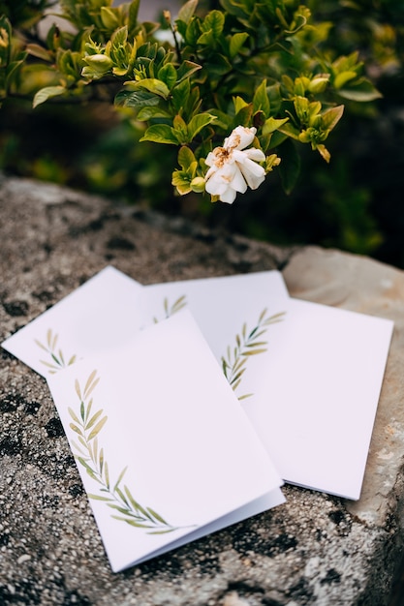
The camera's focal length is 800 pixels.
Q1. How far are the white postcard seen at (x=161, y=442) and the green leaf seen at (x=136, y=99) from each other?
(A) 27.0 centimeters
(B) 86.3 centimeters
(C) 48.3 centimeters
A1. A

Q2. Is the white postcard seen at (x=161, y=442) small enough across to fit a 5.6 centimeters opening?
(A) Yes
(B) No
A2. B

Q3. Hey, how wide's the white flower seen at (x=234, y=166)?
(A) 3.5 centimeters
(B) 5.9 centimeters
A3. B

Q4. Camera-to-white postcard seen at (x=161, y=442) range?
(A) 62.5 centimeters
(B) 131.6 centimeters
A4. A

